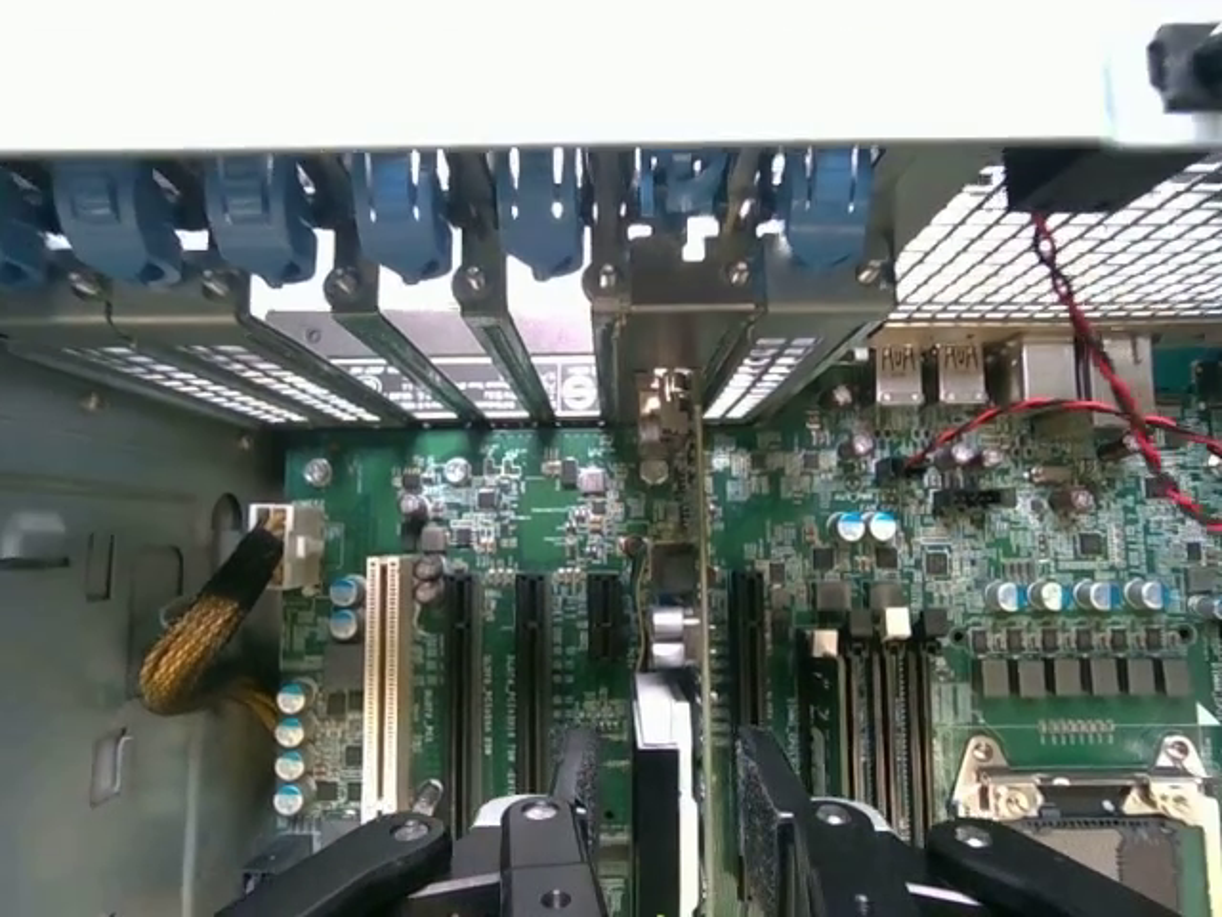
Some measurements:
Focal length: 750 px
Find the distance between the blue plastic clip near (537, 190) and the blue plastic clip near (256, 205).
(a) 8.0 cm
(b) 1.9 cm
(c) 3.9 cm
c
